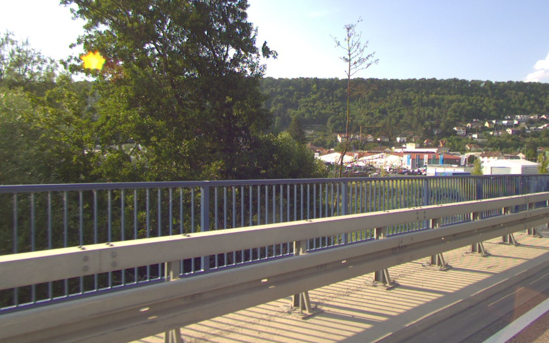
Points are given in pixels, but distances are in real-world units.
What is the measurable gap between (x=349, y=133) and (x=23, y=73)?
31581mm

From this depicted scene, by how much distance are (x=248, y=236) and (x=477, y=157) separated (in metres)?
42.7

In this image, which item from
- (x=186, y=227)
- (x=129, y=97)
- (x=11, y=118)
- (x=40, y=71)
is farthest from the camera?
(x=40, y=71)

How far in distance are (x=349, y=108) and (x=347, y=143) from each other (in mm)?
2211

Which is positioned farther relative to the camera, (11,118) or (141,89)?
(11,118)

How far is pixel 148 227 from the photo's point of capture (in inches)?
555

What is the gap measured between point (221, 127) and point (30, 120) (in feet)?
32.2

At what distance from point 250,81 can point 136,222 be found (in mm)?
8624

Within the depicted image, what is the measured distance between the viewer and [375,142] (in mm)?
20736

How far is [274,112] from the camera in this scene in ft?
54.8

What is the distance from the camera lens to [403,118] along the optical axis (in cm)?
2125

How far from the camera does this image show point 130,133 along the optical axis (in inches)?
479

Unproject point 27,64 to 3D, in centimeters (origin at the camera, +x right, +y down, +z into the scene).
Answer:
(-2297, -952, 3658)

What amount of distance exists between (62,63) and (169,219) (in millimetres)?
6270

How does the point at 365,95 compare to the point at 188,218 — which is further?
the point at 365,95

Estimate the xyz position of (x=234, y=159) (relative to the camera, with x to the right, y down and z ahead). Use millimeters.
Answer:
(-1702, -501, 17151)

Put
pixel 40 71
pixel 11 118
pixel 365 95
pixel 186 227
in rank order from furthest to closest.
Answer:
pixel 40 71 → pixel 365 95 → pixel 11 118 → pixel 186 227

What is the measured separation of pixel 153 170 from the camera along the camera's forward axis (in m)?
14.3

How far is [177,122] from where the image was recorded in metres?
15.0

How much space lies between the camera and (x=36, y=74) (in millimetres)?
36769

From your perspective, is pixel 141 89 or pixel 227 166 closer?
pixel 141 89

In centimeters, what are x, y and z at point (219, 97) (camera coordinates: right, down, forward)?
(-292, -373, 2097)

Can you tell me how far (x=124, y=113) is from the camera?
12341 millimetres
